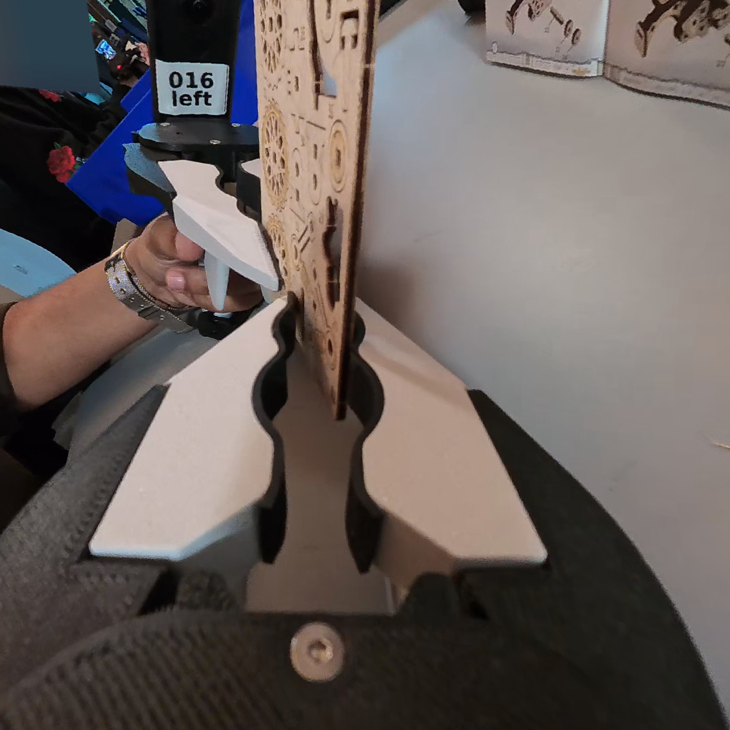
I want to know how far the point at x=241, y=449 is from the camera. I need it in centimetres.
7.9
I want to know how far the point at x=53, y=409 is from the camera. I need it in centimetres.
41.6
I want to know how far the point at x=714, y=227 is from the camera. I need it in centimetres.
15.0
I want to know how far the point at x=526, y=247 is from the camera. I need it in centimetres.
18.8
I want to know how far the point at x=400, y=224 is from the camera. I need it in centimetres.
24.5
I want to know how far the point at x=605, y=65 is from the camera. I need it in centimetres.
20.5
